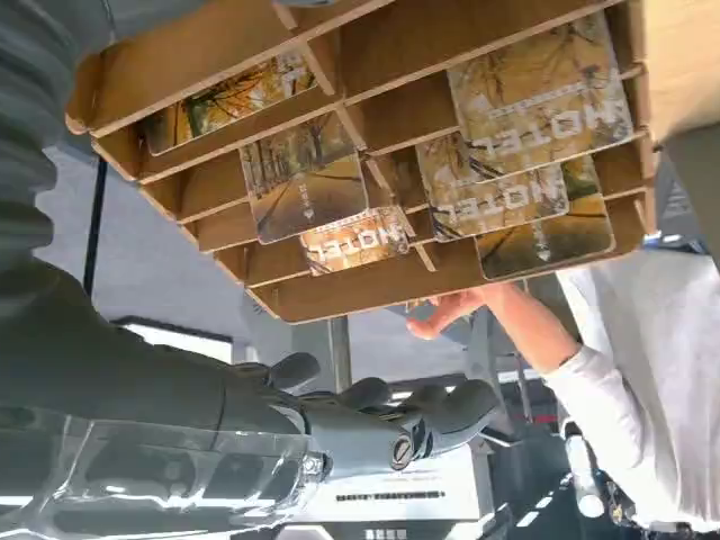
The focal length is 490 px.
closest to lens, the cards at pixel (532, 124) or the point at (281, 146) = cards at pixel (532, 124)
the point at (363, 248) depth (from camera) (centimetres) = 23.8
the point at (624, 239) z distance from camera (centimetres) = 21.5
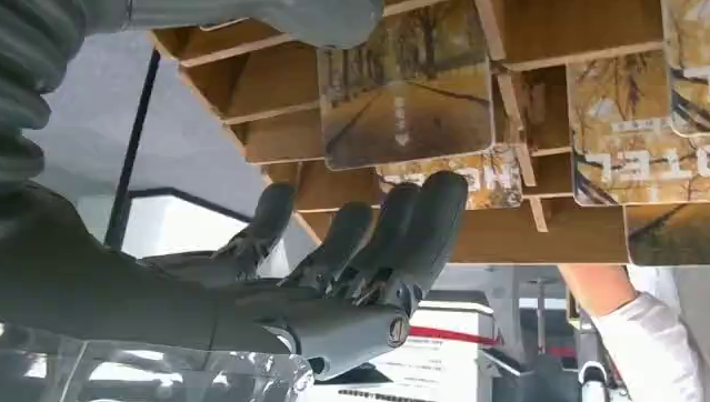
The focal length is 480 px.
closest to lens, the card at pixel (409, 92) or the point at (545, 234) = card at pixel (409, 92)
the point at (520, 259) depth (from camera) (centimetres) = 18.4
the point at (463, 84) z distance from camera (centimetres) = 13.5
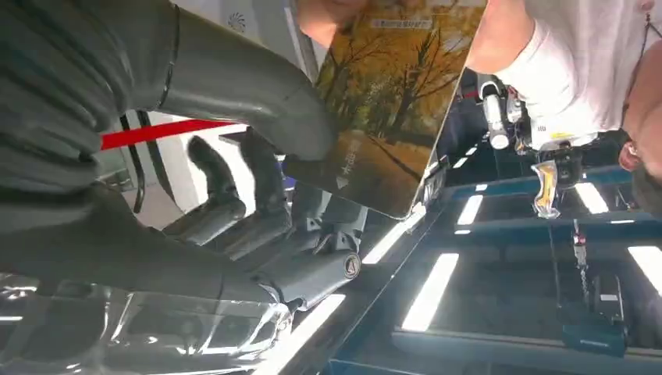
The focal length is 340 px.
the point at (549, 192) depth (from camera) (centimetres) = 127.5
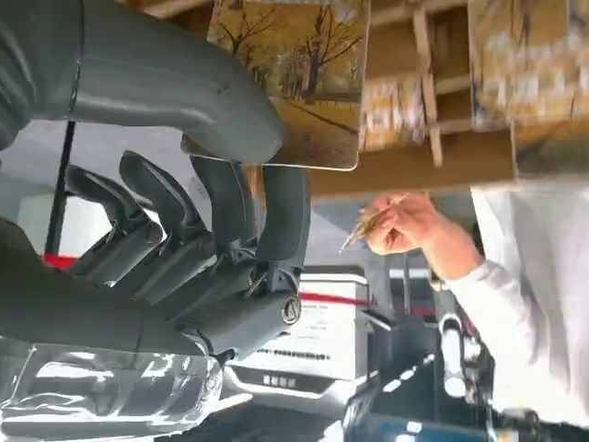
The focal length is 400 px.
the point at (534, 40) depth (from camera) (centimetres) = 13.9
